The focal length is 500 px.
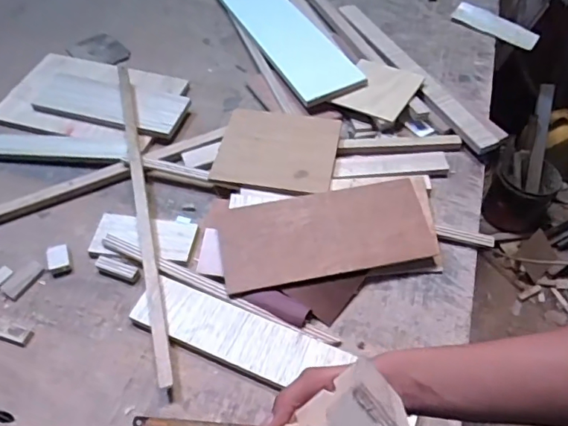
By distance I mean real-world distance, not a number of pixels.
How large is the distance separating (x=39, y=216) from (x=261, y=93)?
484 mm

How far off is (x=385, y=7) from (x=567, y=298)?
1.074m

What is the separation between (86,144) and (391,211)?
1.868 feet

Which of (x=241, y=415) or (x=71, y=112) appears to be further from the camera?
(x=71, y=112)

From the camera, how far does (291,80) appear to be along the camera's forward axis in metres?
1.021

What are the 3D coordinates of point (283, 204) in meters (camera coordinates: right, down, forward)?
(-0.001, -0.013, 0.771)

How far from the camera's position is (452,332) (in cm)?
69.5

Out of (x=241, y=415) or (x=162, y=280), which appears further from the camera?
(x=162, y=280)

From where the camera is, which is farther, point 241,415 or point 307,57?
point 307,57

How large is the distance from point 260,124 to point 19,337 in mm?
514

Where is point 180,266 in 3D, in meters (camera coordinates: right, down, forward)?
(-0.156, 0.080, 0.754)

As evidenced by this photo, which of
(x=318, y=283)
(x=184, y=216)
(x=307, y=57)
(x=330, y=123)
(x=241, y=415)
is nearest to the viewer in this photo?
(x=241, y=415)

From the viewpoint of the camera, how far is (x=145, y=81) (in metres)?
1.046

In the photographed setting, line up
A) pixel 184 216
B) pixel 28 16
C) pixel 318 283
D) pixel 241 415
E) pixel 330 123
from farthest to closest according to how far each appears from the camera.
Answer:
pixel 28 16
pixel 330 123
pixel 184 216
pixel 318 283
pixel 241 415

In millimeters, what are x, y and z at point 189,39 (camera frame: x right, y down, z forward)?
(-225, -415, 1191)

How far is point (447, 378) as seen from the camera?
1.407 feet

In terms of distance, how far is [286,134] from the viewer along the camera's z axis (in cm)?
89.6

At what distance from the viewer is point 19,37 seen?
5.009 ft

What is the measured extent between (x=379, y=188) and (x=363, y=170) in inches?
4.09

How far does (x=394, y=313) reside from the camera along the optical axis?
71.8 cm

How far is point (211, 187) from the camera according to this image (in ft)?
2.810

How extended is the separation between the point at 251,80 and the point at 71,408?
2.342 ft

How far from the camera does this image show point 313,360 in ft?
2.165
